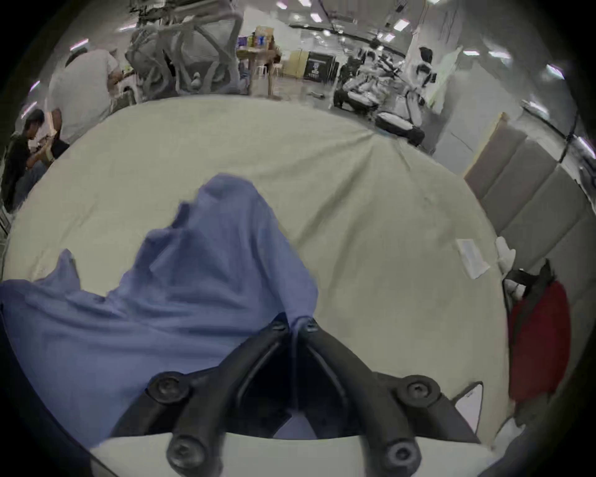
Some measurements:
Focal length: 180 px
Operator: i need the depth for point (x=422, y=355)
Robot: 12.4 centimeters
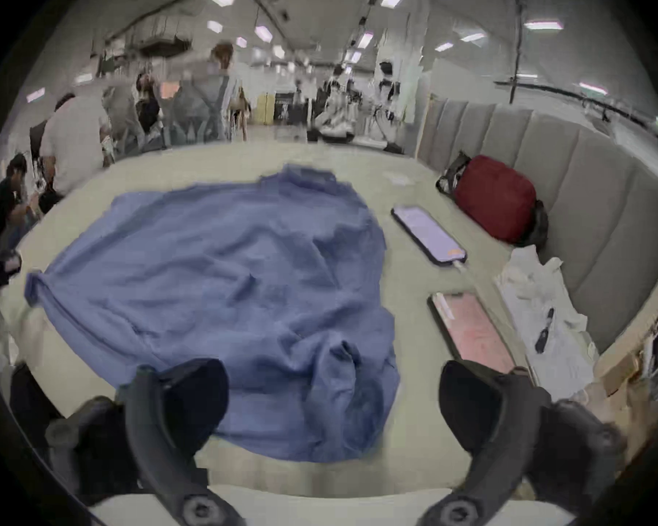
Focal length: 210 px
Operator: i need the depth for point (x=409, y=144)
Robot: 278.5 centimeters
